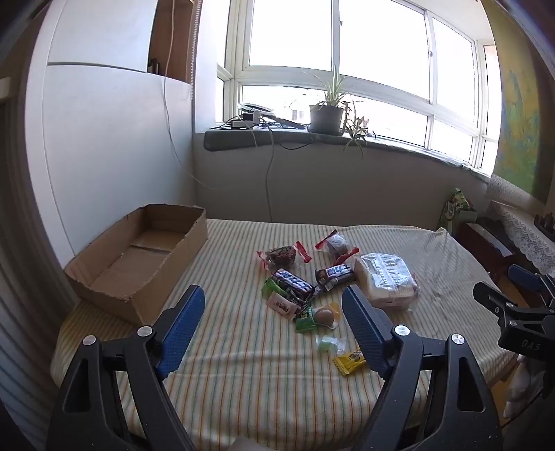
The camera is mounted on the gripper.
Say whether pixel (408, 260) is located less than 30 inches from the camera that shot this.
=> Yep
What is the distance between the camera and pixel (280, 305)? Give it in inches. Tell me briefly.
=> The distance between the lens and pixel (280, 305) is 10.7 inches.
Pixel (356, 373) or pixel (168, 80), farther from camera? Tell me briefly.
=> Of the two, pixel (356, 373) and pixel (168, 80), the farther is pixel (168, 80).
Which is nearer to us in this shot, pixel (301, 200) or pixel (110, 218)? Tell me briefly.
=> Of pixel (110, 218) and pixel (301, 200), the one nearer the lens is pixel (110, 218).
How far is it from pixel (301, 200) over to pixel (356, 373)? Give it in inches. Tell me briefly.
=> distance from pixel (301, 200) to pixel (356, 373) is roughly 27.2 inches
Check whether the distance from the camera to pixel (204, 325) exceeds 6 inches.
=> Yep
